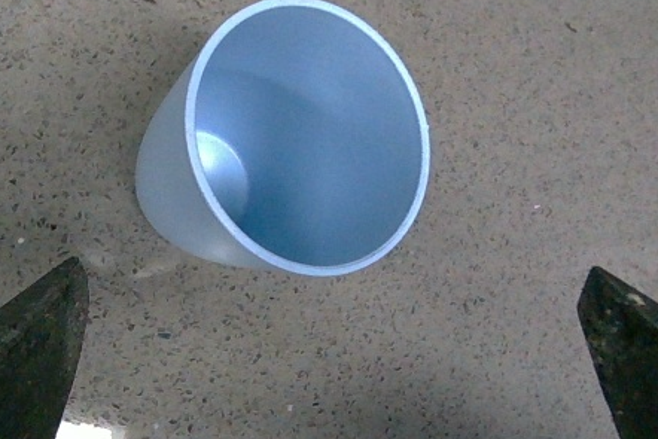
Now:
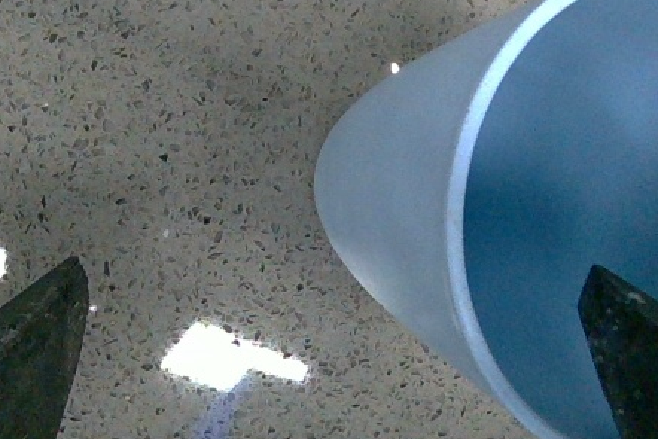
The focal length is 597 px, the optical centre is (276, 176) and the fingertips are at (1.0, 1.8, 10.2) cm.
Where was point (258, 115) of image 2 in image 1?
[86, 143]
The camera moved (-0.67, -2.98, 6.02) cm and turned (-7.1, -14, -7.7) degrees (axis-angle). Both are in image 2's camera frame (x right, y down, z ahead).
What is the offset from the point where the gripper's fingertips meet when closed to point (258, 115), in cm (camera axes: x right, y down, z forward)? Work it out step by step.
Match in image 1: (86, 143)
Lens distortion: small
Without the rotation = (86, 143) rotated by (7.1, 14, 7.7) degrees = (247, 56)
Disparity in y = 56 - 115 = -59 px
Pixels from centre = 56 - 176 = -120 px
Depth = (focal length * move down - pixels from centre * move ahead) / disparity = (597 * (-2.98) - (-120) * 6.02) / (-59) = (-1779.06 - (-722.4)) / (-59) = -1056.66 / (-59) = 17.9 cm
Right of the camera = (x - centre x) * depth / focal length = (258 - 276) * 17.9 / 597 = -0.5 cm
Down from the camera = (y - centre y) * depth / focal length = (115 - 176) * 17.9 / 597 = -1.8 cm
From the fingertips = (right, down, depth) - fingertips = (-0.5, -1.8, 17.9) - (1.0, 1.8, 10.2) = (-1.5, -3.6, 7.7) cm
Between the fingers? no
